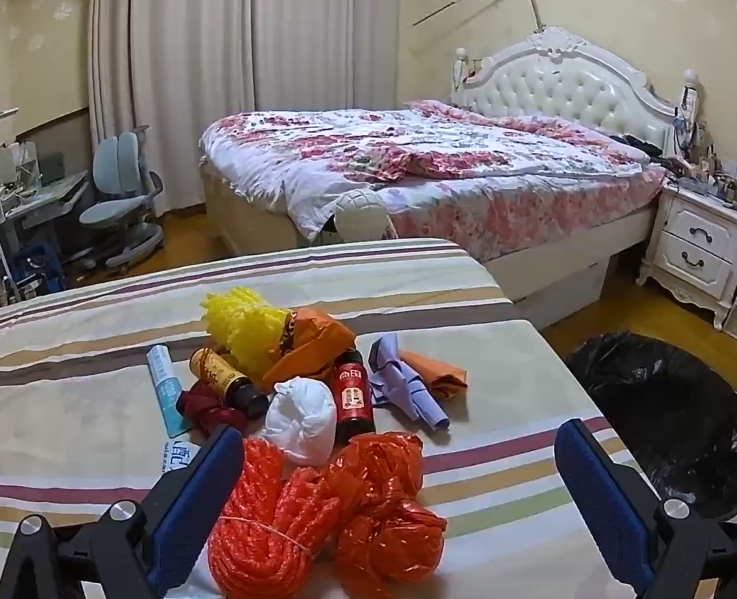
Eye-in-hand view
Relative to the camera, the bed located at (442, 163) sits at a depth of 33.2 inches.
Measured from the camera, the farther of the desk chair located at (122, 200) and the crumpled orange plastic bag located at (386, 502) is the desk chair.
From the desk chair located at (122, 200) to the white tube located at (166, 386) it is 90.4 inches.
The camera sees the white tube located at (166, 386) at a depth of 9.7 inches.
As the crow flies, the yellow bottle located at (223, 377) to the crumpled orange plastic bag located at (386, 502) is 5.6 inches.
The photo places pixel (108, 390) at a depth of 10.0 inches.
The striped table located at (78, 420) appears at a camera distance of 8.8 inches.
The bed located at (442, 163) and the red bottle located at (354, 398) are 29.4 inches apart.
